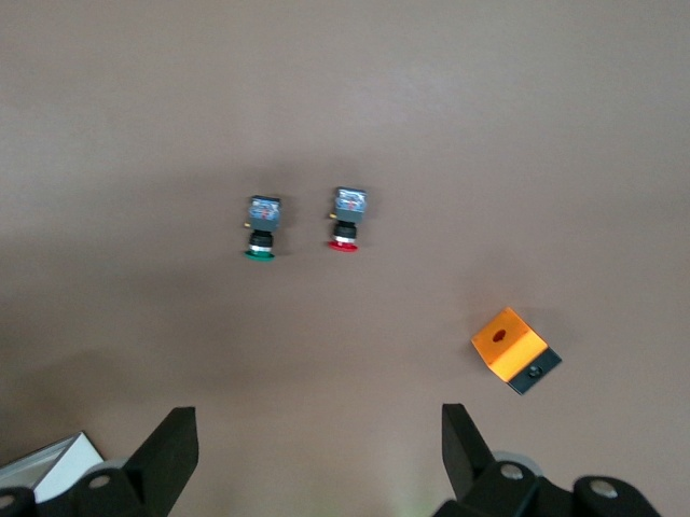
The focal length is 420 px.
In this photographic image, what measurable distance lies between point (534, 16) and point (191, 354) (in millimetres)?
612

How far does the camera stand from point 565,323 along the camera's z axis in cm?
59.3

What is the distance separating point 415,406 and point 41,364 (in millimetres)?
541

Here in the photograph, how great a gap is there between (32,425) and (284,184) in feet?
1.709

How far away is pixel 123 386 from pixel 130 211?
25.9cm

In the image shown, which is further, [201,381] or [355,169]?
[201,381]

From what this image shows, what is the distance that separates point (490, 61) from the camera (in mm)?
489

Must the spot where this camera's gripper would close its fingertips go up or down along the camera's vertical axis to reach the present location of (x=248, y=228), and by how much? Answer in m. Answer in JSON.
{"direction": "up", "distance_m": 0.100}

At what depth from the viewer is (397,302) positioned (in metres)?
0.574

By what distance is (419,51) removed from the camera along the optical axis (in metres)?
0.483

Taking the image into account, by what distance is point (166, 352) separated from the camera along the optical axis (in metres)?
0.585

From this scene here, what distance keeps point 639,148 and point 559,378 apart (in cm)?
33.8

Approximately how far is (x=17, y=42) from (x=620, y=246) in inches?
30.75

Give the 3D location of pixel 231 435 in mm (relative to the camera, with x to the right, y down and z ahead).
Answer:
(-176, 267, 630)

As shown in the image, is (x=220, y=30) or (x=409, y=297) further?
(x=409, y=297)

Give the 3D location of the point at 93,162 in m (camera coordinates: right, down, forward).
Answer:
(-0.312, -0.121, 0.508)

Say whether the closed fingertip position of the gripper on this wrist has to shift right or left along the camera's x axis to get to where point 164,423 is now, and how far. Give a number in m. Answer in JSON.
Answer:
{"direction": "left", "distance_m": 0.051}

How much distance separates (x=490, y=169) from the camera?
526 mm

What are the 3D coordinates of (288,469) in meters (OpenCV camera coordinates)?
(-0.093, 0.329, 0.652)

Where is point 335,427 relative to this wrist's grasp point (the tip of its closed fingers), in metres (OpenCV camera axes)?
(-0.007, 0.194, 0.468)

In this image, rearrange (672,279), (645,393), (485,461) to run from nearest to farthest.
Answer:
(485,461)
(672,279)
(645,393)

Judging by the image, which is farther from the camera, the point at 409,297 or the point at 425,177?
the point at 409,297

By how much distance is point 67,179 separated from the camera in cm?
51.3

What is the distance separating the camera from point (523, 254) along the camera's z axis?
1.838 ft

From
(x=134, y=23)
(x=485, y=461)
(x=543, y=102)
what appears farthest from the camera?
(x=543, y=102)

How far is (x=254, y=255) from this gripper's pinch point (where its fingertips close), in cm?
37.5

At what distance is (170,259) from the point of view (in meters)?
0.547
